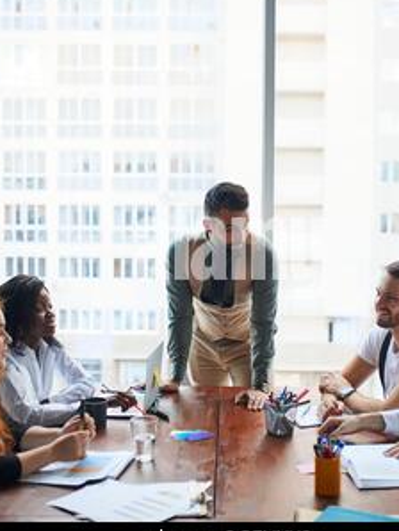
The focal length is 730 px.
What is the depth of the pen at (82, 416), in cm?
214.4
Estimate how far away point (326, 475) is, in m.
1.729
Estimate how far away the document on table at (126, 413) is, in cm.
248.7
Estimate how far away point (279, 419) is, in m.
2.225
